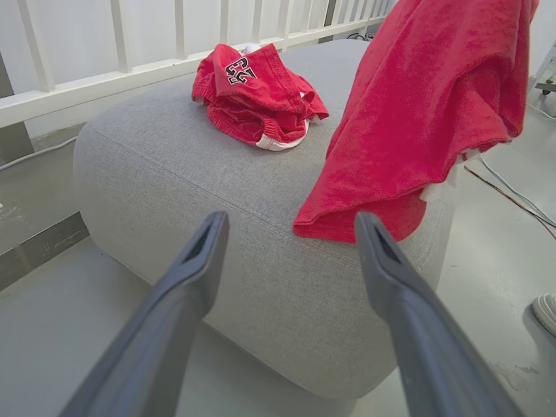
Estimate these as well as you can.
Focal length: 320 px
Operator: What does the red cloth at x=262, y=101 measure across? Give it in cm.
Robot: 15.9 cm.
